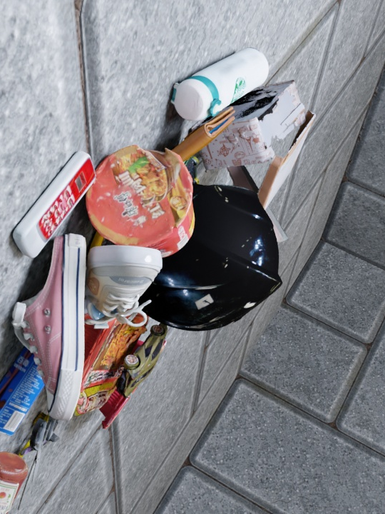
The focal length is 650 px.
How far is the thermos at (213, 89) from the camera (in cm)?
100.2
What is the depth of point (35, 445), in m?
1.02
